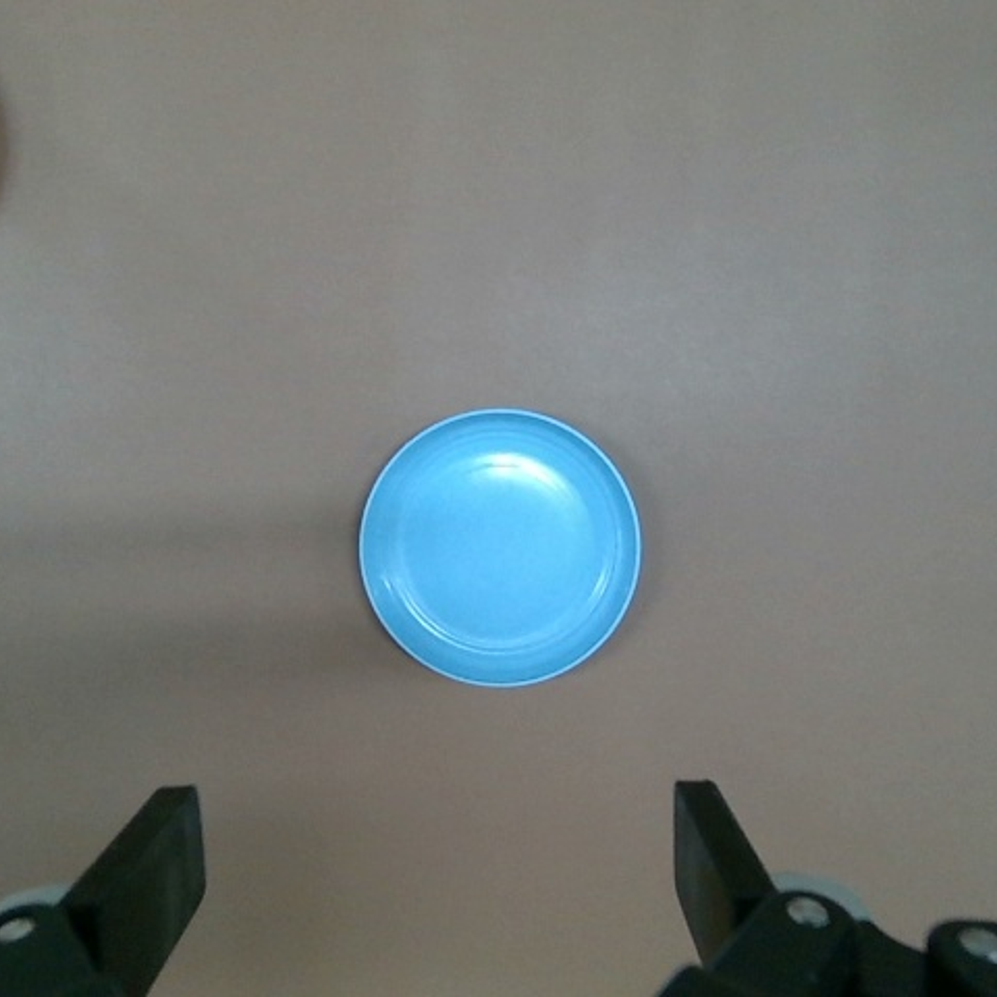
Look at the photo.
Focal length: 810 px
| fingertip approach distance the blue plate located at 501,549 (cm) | 41.8 |
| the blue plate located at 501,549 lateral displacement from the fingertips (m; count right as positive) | +0.021 |
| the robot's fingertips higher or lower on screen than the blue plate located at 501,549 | lower |
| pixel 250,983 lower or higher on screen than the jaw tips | lower |
